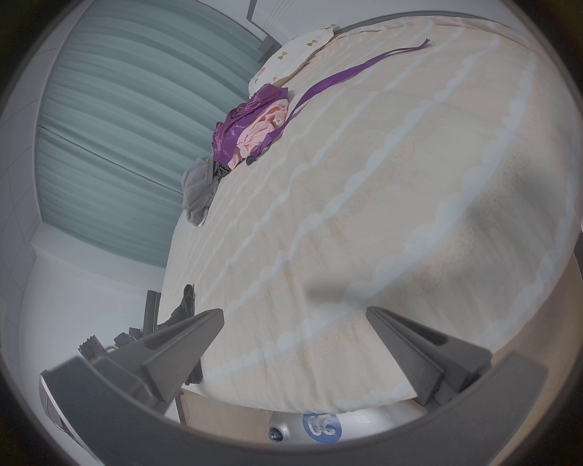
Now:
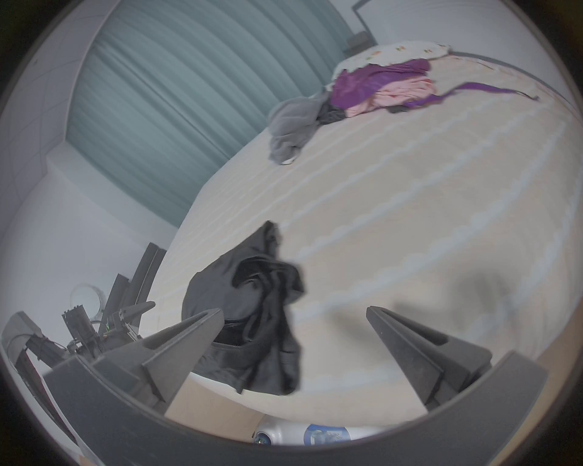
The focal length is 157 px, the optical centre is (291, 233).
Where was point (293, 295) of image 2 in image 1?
hidden
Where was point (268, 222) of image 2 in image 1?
[188, 285]
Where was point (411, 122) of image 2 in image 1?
[250, 180]
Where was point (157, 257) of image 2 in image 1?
[157, 300]
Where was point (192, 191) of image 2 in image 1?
[168, 233]
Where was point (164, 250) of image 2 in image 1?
[160, 293]
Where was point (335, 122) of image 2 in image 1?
[225, 176]
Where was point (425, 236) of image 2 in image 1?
[225, 304]
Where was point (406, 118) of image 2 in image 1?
[251, 173]
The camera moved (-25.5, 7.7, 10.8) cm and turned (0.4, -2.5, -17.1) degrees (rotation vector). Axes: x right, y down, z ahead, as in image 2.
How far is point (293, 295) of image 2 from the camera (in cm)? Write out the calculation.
Match in image 1: hidden, so can't triangulate
Depth ~ 17.8 cm
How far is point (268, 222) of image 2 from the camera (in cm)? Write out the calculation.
Match in image 1: (188, 285)
Lens distortion: too large to triangulate
Depth ~ 27.6 cm
